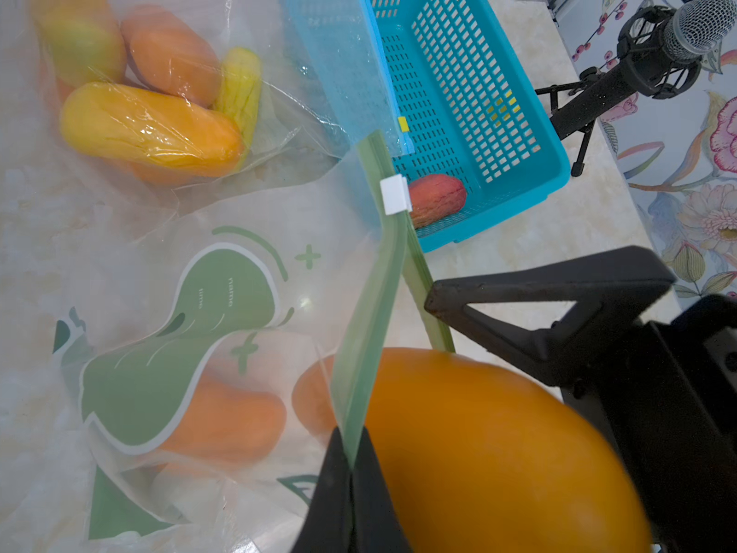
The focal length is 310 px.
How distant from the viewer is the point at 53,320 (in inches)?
9.97

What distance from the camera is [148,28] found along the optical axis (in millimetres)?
205

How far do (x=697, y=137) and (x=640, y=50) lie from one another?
0.339 meters

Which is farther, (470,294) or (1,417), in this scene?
(1,417)

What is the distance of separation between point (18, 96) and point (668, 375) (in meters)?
0.498

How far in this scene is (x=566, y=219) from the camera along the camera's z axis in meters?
0.518

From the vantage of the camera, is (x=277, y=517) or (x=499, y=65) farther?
(x=499, y=65)

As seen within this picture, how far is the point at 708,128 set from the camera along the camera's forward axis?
0.550 m

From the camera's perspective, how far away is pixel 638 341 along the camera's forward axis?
0.117 meters

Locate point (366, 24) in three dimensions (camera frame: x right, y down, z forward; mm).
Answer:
(-3, -214, 277)

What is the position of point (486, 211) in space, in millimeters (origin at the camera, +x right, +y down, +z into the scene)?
(124, -65, 334)

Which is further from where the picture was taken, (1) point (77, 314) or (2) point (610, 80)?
(2) point (610, 80)

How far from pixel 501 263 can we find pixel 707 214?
0.435m

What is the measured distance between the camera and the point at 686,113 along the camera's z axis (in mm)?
567

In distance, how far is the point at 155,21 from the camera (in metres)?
0.212

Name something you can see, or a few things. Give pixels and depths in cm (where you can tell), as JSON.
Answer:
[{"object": "zip-top bag", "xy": [182, 335]}, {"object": "red mango", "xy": [437, 195], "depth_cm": 36.3}]

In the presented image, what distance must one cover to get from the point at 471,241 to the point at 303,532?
0.418 metres

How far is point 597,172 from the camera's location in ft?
1.882
